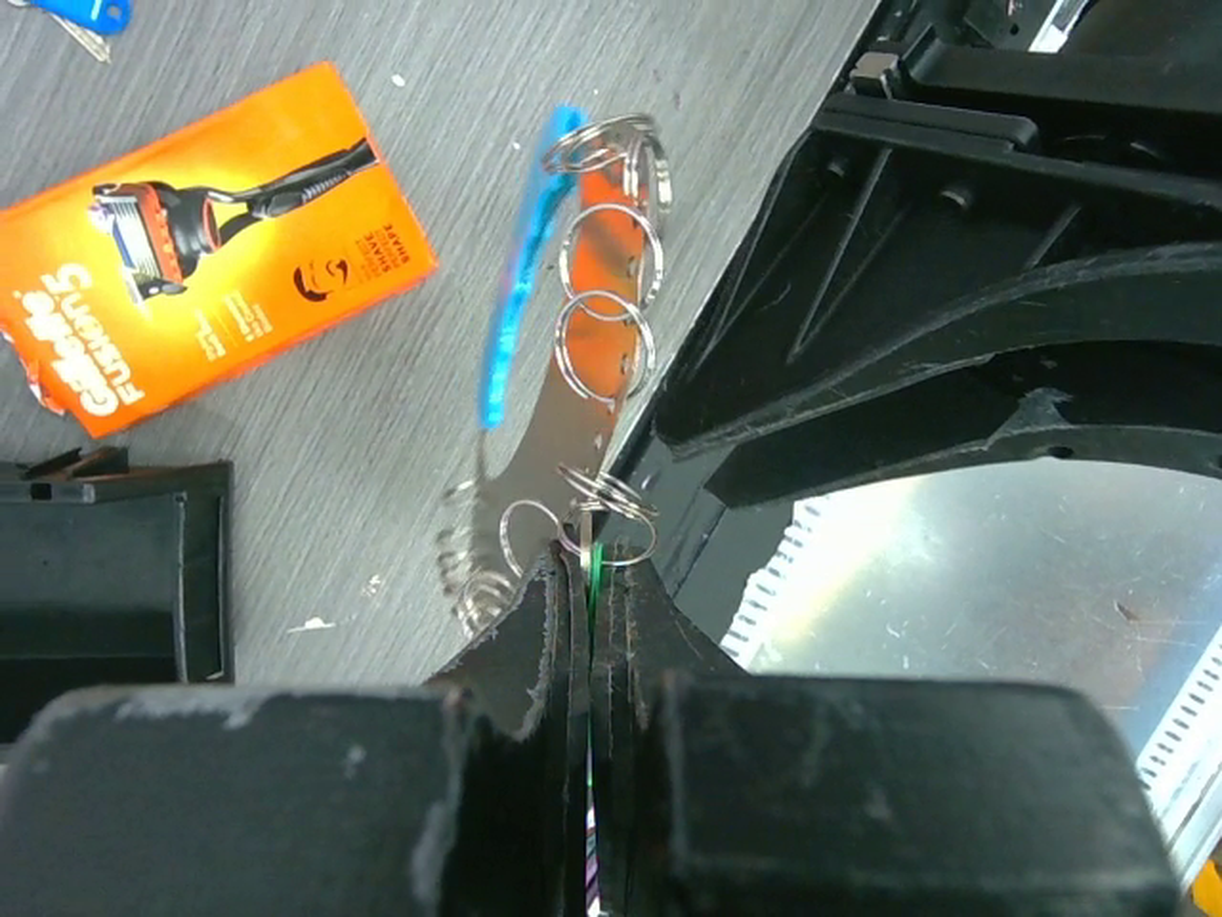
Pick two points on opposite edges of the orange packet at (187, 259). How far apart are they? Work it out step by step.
Actual span ≈ 17.8 cm
Edges: (13, 344), (384, 164)
Apparent span = sqrt((384 - 13)^2 + (344 - 164)^2) = 412 px
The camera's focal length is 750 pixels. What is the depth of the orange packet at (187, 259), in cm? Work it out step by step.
Distance = focal length * actual span / apparent span = 750 * 17.8 / 412 = 32.4 cm
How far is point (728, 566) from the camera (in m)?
0.444
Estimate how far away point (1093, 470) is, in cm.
49.6
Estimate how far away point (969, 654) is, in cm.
50.1
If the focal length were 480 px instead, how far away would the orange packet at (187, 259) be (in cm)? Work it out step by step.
Distance = focal length * actual span / apparent span = 480 * 17.8 / 412 = 20.7 cm
